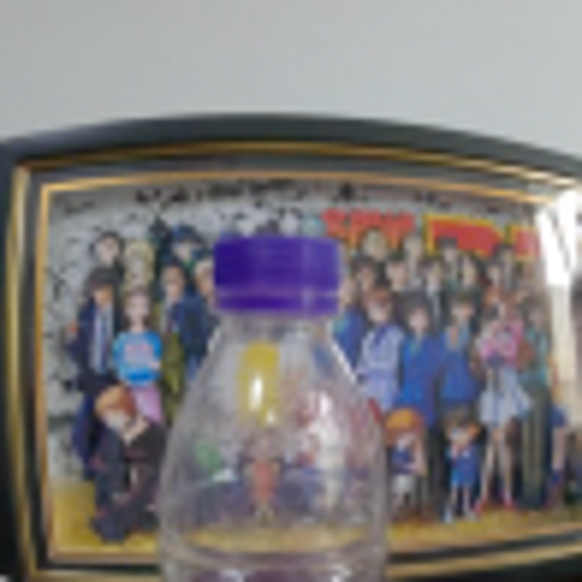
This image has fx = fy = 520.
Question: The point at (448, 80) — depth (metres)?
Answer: 0.436 m

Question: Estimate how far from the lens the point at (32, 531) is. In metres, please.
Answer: 0.295 m

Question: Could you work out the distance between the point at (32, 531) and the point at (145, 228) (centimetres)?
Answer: 22.5 cm

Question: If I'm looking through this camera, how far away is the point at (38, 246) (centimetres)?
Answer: 33.5 cm

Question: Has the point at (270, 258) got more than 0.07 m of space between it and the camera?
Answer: yes

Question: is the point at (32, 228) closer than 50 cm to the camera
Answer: yes

